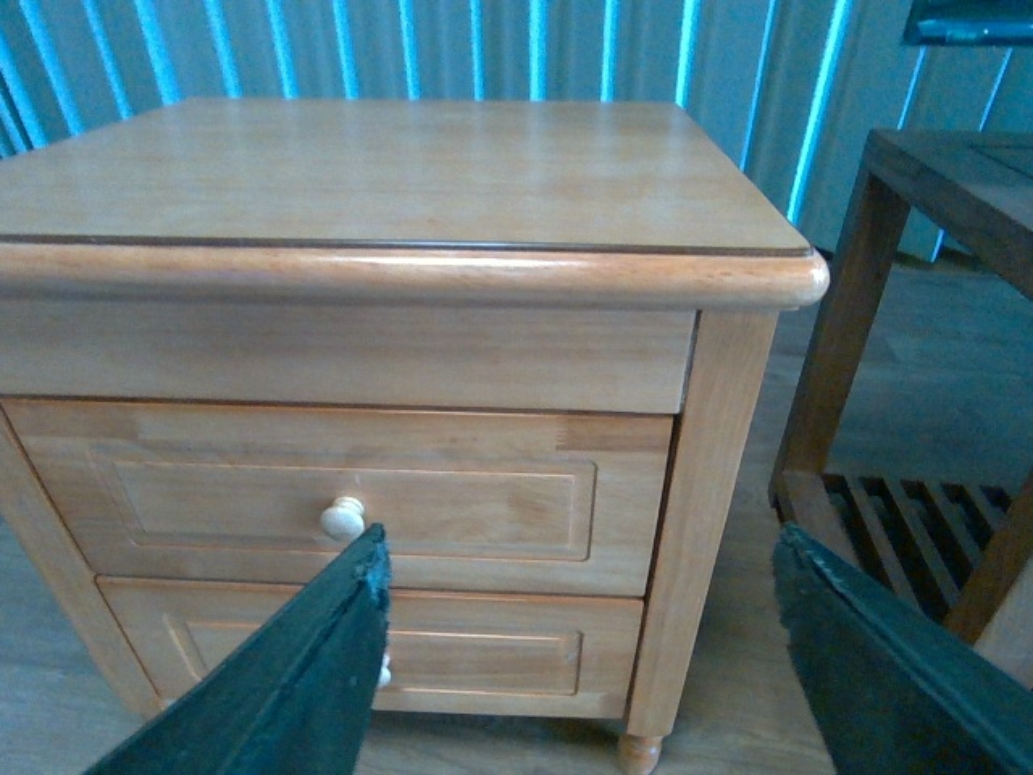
width of the small round pale knob located at (342, 520) = 0.025 m
the small round pale knob located at (342, 520) depth estimate = 0.371 m
straight-line distance the small round pale knob located at (342, 520) to the drawer located at (170, 491) = 0.113 m
